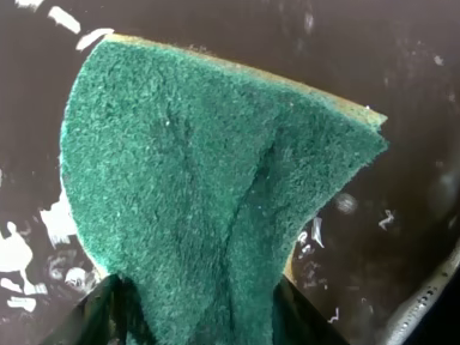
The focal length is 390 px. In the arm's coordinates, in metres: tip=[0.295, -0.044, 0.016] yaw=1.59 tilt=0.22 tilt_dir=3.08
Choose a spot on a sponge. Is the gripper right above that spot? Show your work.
Sponge: at (210, 205)
Spot straight below the gripper: (193, 295)
Offset right in the image ≈ 0.003 m
Offset up in the image ≈ 0.025 m
Image right, in the arm's axes = (cos(yaw), sin(yaw)) = (cos(1.59), sin(1.59)) = (-0.019, 1.000)
Image up, in the arm's axes = (-sin(yaw), cos(yaw)) = (-1.000, -0.019)
Move = offset right × image right + offset up × image up = 0.003 × (-0.019, 1.000) + 0.025 × (-1.000, -0.019) = (-0.025, 0.003) m
New position = tip + move = (0.295, -0.044) + (-0.025, 0.003) = (0.270, -0.041) m
Length of the move = √((-0.025)² + 0.003²) = 0.025 m
Lined up (within 0.02 m)? 0.025 ≥ 0.02, so no
